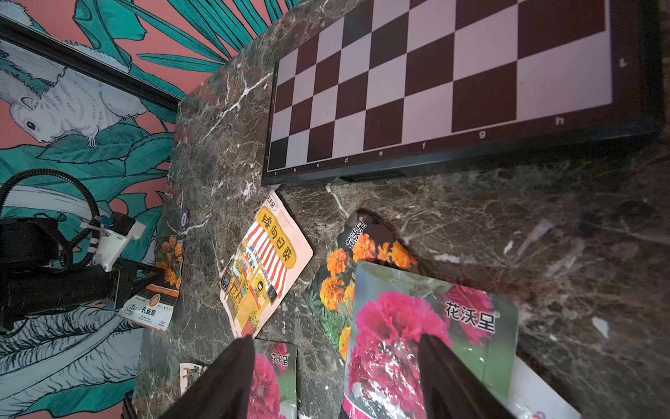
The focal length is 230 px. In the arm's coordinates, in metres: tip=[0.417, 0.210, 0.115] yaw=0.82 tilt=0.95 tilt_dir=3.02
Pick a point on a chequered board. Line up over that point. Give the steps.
Chequered board: pixel (445, 83)
Going straight down, the gripper lands at: (414, 322)
Gap right in the picture ≈ 0.042 m
Gap up in the picture ≈ 0.139 m
Picture right, in the arm's axes = (cos(yaw), sin(yaw)) = (cos(0.82), sin(0.82)) = (0.682, 0.731)
Picture up, in the arm's axes = (-sin(yaw), cos(yaw)) = (-0.731, 0.682)
Move = gap right × picture right + gap up × picture up = 0.042 × (0.682, 0.731) + 0.139 × (-0.731, 0.682) = (-0.073, 0.126) m
New position = tip + move = (0.417, 0.210) + (-0.073, 0.126) = (0.344, 0.336) m
Distance to move = √((-0.073)² + 0.126²) = 0.146 m
Lined up already (within 0.02 m)? 0.146 ≥ 0.02, so no
